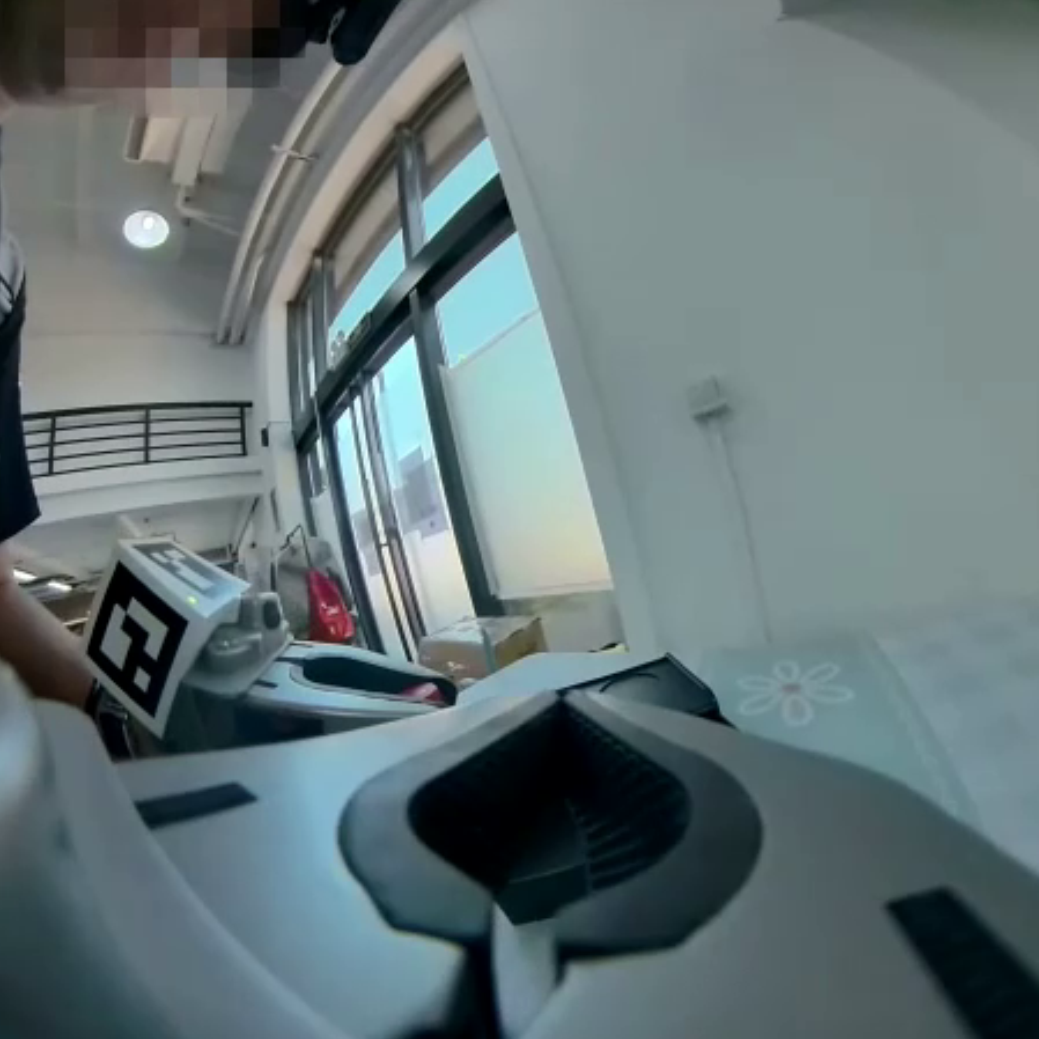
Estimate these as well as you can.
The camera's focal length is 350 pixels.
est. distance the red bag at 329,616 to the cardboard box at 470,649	68.2 inches.
